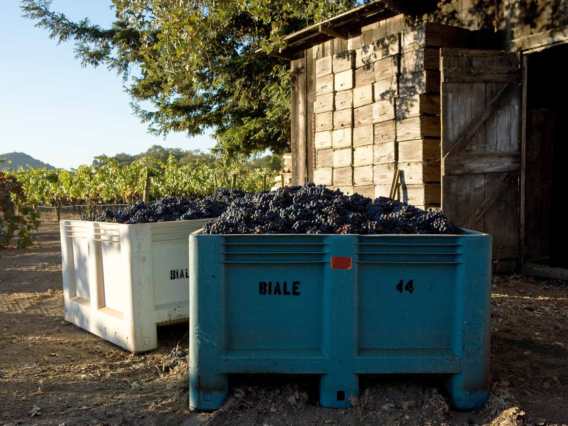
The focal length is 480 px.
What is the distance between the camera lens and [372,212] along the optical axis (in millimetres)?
3062

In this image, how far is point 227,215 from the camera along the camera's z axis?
3.04 m

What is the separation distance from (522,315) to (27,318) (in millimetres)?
5125

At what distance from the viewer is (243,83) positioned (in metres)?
14.7

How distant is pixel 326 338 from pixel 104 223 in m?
2.33

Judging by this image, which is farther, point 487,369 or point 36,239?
point 36,239

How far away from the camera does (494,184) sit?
258 inches

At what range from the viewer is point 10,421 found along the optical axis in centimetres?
276

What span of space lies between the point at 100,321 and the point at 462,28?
6039 millimetres

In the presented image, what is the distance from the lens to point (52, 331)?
465 cm

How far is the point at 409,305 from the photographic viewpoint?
2.71m

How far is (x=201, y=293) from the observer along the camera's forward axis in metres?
2.66

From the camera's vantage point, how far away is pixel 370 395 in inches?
106

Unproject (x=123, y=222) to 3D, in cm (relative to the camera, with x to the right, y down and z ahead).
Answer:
(-145, 8, 434)

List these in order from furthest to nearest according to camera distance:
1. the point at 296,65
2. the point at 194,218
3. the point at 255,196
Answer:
the point at 296,65 > the point at 194,218 > the point at 255,196

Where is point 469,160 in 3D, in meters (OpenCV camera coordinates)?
(2.40, -0.68, 6.35)

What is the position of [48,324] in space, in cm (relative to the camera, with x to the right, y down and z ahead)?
(-242, 114, 491)

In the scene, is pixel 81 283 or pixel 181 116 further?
pixel 181 116

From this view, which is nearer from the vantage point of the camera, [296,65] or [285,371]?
[285,371]

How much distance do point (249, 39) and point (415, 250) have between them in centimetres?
1313

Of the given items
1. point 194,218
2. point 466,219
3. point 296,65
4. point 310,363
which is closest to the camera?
point 310,363

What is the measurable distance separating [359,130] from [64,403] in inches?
225

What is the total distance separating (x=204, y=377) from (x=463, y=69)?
17.3 ft
